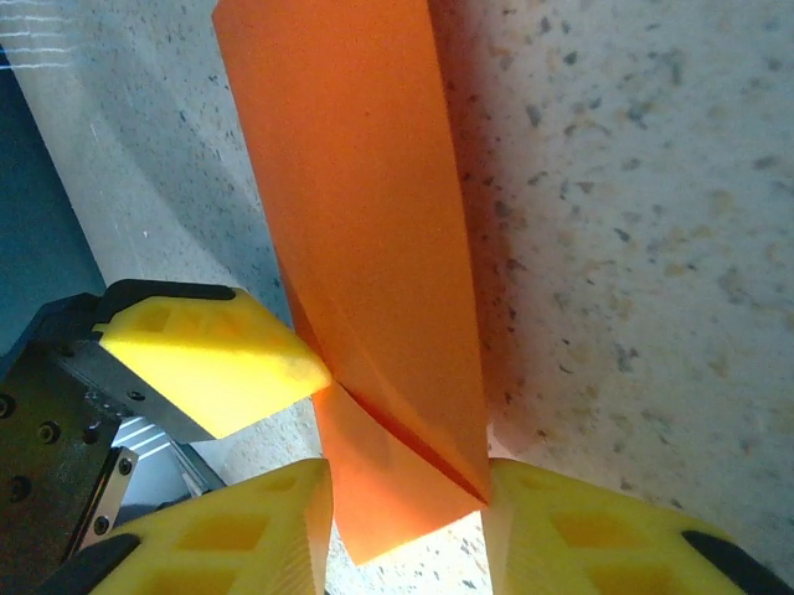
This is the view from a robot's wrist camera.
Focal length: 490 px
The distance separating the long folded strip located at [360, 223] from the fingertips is 0.054 meters.
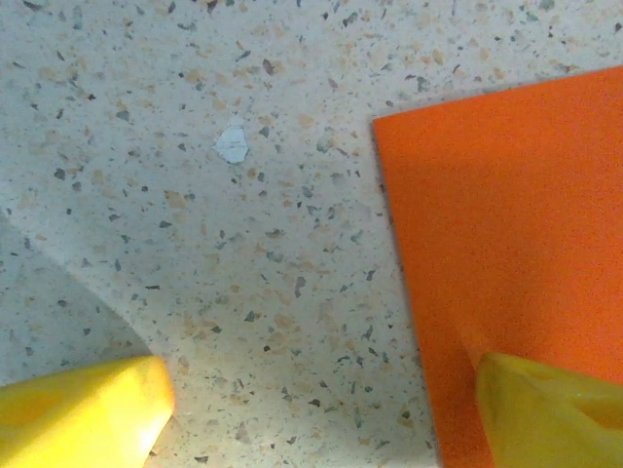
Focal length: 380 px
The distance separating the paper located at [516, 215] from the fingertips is 0.063 meters.
